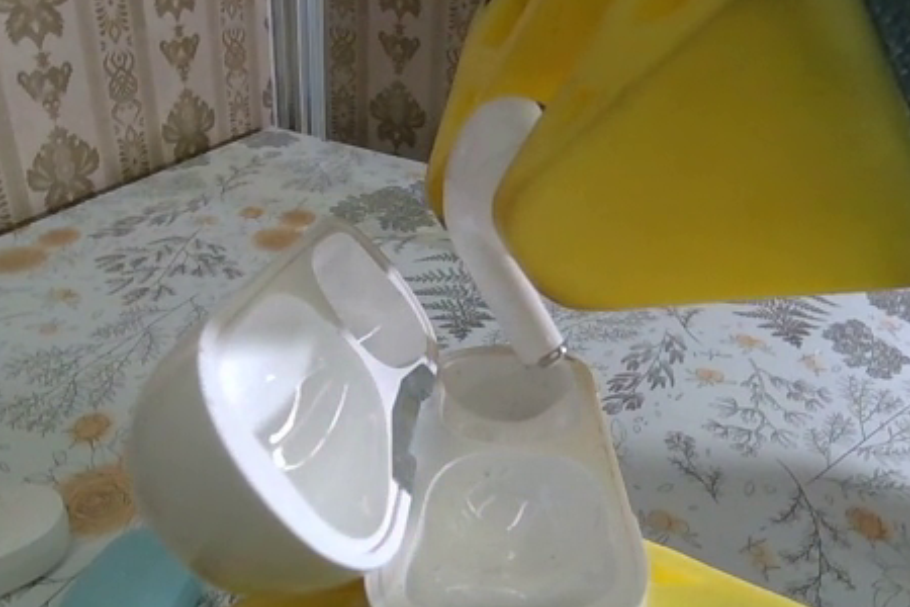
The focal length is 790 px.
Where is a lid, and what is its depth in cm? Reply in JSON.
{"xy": [271, 462], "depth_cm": 5.4}
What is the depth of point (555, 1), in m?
0.098
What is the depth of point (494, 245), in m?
0.086
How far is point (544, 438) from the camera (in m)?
0.078
